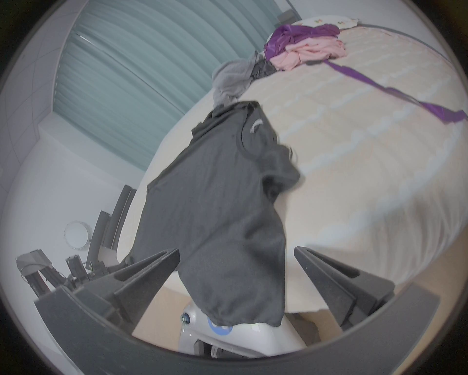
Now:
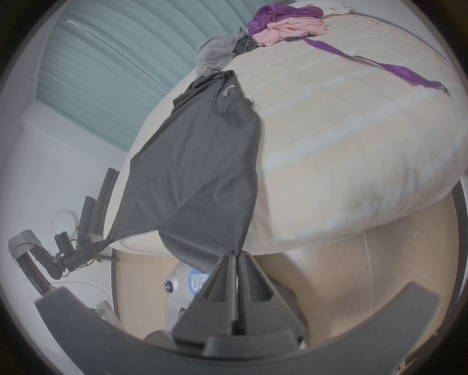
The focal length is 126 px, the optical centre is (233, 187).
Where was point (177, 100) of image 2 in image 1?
[197, 130]
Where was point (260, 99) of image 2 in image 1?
[298, 144]
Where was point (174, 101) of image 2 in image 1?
[193, 130]
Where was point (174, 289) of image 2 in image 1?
[192, 321]
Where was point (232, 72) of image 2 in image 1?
[256, 103]
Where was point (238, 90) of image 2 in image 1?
[269, 128]
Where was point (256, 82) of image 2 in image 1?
[287, 118]
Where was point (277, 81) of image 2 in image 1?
[314, 120]
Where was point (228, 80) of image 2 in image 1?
[252, 112]
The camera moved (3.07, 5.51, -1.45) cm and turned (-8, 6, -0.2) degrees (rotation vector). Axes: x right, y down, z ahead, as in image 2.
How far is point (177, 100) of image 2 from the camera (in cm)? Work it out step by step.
Same point in image 1: (197, 130)
Lens distortion: too large to triangulate
Estimated depth ≈ 35.0 cm
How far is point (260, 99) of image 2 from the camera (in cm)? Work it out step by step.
Same point in image 1: (298, 144)
Lens distortion: too large to triangulate
Estimated depth ≈ 16.7 cm
